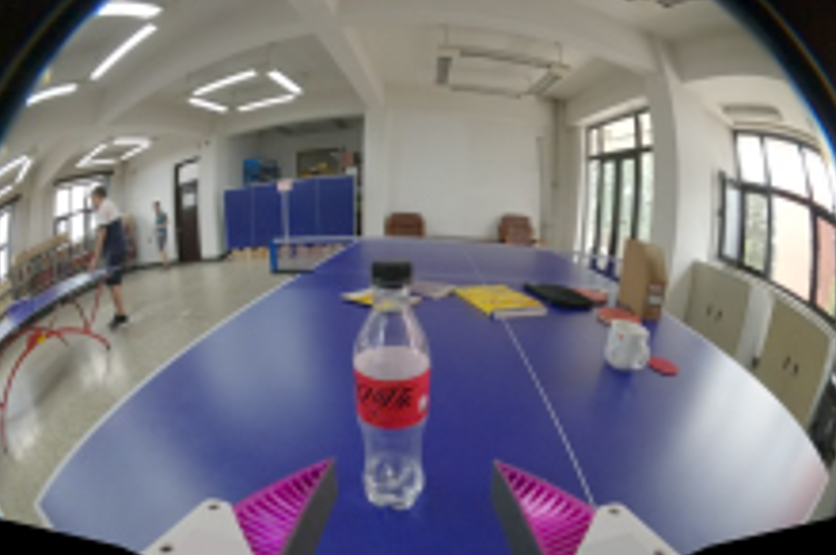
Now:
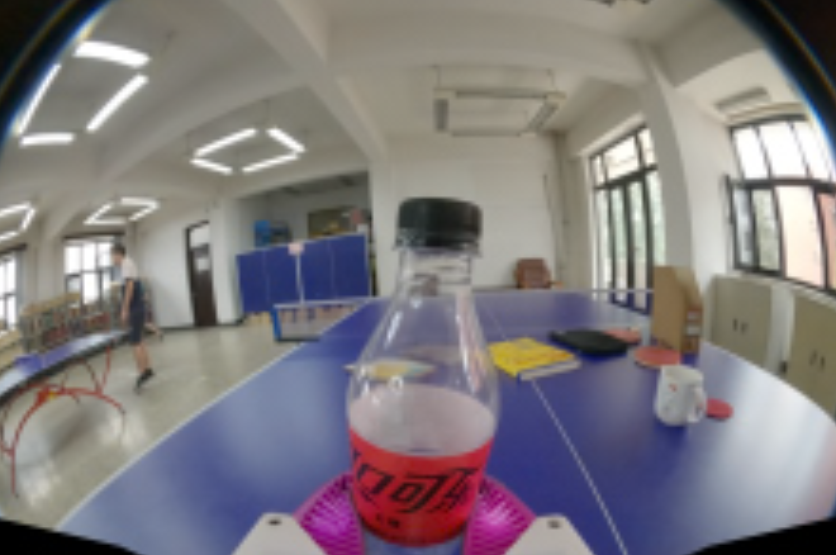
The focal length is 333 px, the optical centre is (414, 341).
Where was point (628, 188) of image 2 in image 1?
[622, 163]
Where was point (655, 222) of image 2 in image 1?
[645, 200]
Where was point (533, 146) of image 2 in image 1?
[532, 109]
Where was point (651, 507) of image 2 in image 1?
[592, 421]
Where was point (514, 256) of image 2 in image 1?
[500, 211]
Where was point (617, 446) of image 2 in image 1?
[569, 376]
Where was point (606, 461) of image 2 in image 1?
[558, 384]
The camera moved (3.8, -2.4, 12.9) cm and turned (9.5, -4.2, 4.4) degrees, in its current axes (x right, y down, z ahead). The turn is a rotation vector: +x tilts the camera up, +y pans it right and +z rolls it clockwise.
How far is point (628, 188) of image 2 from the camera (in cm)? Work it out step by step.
Match in image 1: (622, 163)
Lens distortion: too large to triangulate
Depth by eye ≈ 396.7 cm
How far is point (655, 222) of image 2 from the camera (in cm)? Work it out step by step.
Match in image 1: (645, 200)
Lens distortion: too large to triangulate
Depth by eye ≈ 346.8 cm
